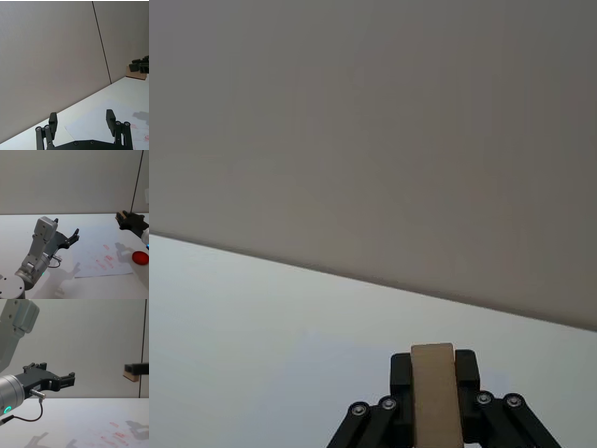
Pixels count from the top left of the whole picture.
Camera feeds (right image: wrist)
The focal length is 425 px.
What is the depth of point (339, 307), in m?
0.469
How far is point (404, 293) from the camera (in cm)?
49.0
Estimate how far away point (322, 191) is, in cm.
46.6
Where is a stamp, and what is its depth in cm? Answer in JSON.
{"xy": [434, 393], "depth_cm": 15.4}
